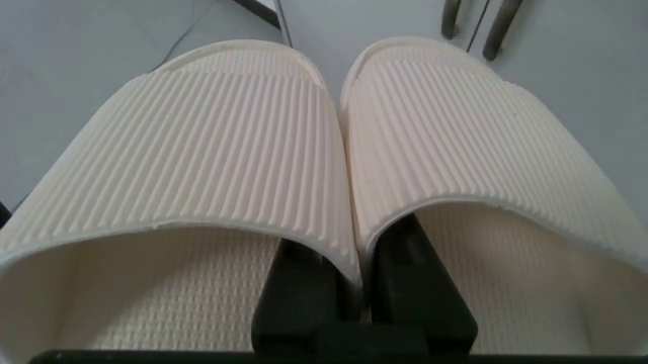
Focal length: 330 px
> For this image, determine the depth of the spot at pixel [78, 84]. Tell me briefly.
The spot at pixel [78, 84] sits about 4.2 feet away.
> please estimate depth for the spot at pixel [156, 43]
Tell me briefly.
4.1 feet or so.
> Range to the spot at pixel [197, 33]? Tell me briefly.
About 4.1 feet from the camera.
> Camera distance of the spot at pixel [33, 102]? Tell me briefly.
I'd estimate 4.1 feet.
